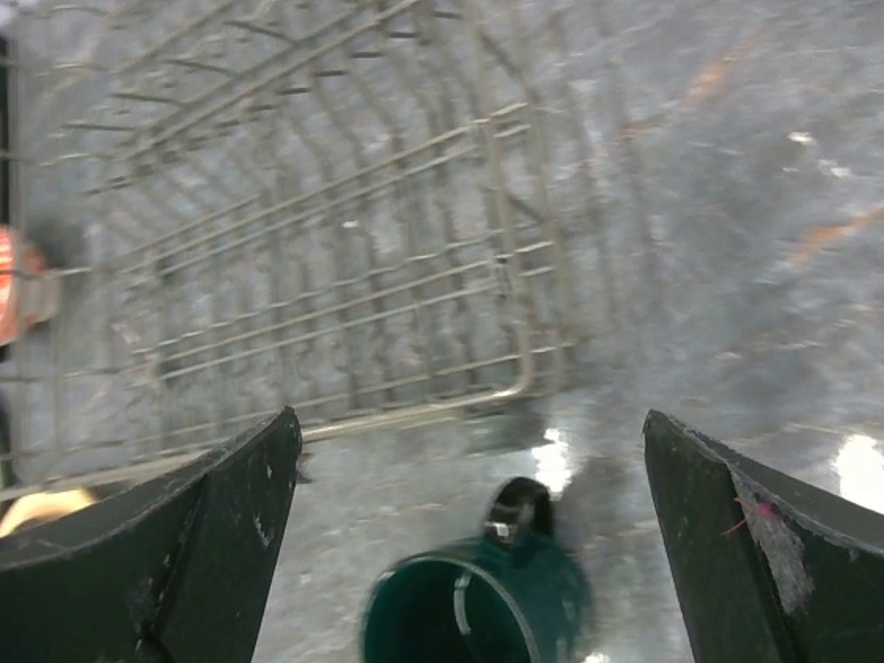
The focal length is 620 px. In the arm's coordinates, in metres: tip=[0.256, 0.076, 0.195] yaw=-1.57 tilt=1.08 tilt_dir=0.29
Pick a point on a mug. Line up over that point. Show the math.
Mug: pixel (478, 622)
Spot straight below the gripper: (646, 425)
Gap right in the picture ≈ -0.086 m
Gap up in the picture ≈ -0.101 m
Picture right, in the arm's axes = (cos(yaw), sin(yaw)) = (cos(-1.57), sin(-1.57)) = (0.001, -1.000)
Picture up, in the arm's axes = (-sin(yaw), cos(yaw)) = (1.000, 0.001)
Move = gap right × picture right + gap up × picture up = -0.086 × (0.001, -1.000) + (-0.101) × (1.000, 0.001) = (-0.101, 0.086) m
New position = tip + move = (0.256, 0.076) + (-0.101, 0.086) = (0.155, 0.162) m
Distance to move = √((-0.101)² + 0.086²) = 0.133 m
Lined up already (within 0.02 m)? 0.133 ≥ 0.02, so no
